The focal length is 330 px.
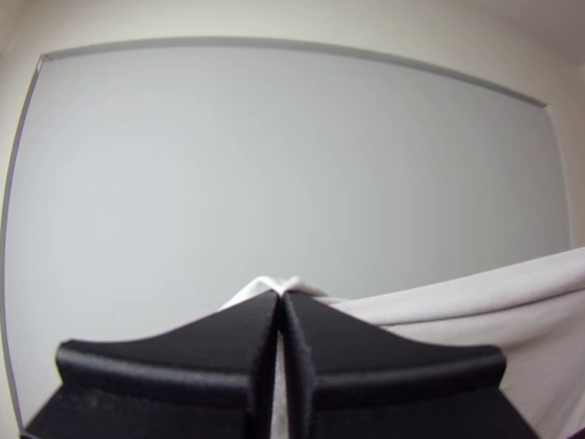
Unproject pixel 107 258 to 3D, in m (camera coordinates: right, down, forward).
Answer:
(-0.418, 0.092, 0.645)

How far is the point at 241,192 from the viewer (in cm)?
69.7

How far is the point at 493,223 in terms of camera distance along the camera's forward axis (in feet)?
2.48

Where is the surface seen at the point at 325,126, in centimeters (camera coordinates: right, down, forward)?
(7.8, -21.7, 73.7)

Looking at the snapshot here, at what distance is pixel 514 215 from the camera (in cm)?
76.9

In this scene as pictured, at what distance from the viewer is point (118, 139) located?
27.16 inches

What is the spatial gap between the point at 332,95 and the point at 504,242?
612mm

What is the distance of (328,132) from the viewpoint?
735 millimetres

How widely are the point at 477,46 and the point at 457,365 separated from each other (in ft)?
4.00

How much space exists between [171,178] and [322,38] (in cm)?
55.6

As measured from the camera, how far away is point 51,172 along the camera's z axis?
66.0 cm

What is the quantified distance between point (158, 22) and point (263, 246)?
0.72 m

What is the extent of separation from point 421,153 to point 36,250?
1.01 metres

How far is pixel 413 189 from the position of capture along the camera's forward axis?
73.8 cm

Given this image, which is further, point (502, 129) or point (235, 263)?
point (502, 129)

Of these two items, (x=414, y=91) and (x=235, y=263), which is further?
(x=414, y=91)

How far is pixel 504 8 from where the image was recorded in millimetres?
913

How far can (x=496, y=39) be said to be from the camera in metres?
0.90

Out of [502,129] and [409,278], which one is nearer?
[409,278]

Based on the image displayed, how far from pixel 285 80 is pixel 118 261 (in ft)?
1.92

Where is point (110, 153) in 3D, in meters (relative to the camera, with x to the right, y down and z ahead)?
(-0.436, -0.157, 0.682)
